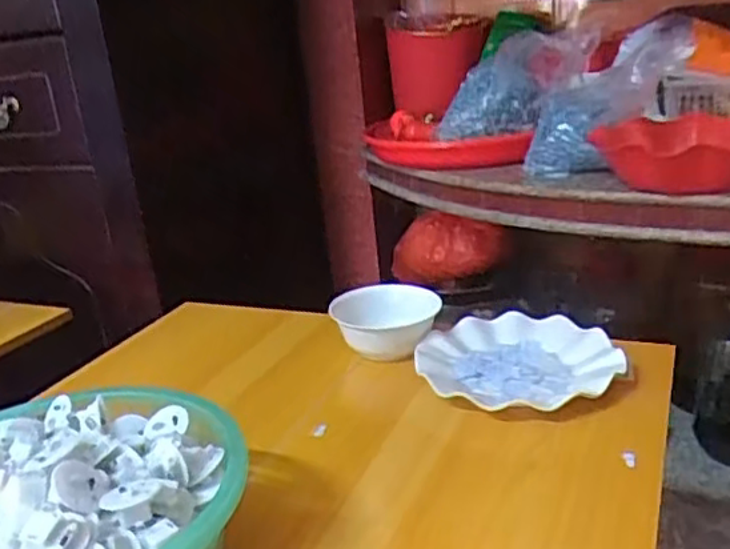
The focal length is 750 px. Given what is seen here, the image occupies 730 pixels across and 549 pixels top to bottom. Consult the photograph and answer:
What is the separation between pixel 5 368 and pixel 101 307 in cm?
27.4

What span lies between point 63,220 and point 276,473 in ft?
2.147

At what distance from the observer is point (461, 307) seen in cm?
135.8

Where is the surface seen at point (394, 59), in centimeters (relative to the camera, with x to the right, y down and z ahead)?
(6.1, -43.8, 152.8)

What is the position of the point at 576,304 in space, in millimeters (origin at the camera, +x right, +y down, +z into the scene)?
(424, 60, 1510)

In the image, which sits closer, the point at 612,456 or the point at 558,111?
the point at 612,456

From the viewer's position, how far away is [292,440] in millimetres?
830

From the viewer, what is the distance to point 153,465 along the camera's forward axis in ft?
1.451

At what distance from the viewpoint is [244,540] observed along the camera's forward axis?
52.9cm

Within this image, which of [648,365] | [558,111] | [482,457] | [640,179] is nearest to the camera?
[482,457]

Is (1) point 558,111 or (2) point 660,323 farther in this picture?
(2) point 660,323

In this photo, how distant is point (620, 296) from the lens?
1475mm

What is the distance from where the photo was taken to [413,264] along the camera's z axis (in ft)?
4.618

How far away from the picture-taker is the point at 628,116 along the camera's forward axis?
107.1 cm

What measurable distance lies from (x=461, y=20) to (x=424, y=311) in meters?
0.850

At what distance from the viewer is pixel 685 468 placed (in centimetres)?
126.1

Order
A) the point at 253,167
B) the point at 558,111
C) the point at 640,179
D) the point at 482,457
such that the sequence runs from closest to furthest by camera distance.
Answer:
the point at 482,457 → the point at 640,179 → the point at 558,111 → the point at 253,167

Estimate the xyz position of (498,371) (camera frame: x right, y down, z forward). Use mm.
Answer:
(127, 92, 714)

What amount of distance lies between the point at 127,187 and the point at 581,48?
68.2cm

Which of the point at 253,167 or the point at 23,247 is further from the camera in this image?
the point at 253,167

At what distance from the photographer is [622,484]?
22.13 inches

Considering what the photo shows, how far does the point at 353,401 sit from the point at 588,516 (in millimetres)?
317

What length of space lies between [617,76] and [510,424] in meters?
0.585
